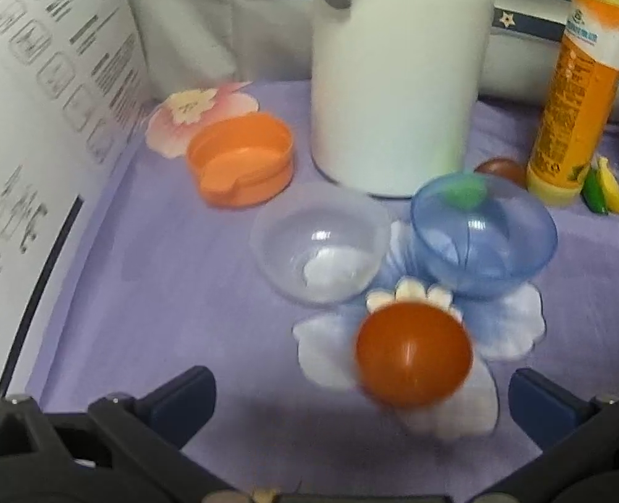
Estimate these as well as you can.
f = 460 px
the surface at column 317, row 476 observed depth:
0.23 m
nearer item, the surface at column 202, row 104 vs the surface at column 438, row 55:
the surface at column 438, row 55
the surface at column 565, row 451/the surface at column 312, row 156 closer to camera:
the surface at column 565, row 451
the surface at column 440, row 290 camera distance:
0.31 m
